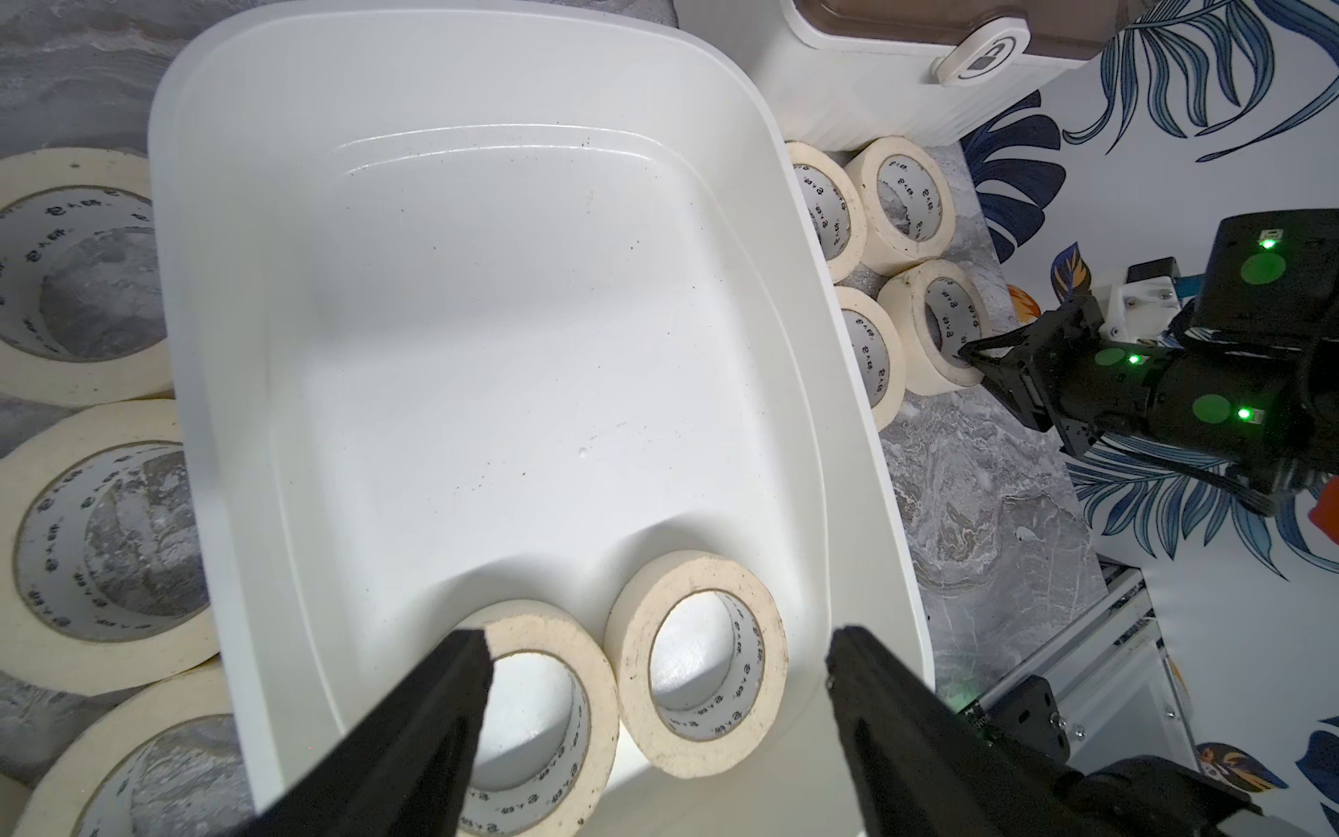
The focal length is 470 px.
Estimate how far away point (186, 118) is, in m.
0.194
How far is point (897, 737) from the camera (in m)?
0.074
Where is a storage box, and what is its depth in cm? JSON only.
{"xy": [166, 217], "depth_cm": 18.4}
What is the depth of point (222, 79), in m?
0.207
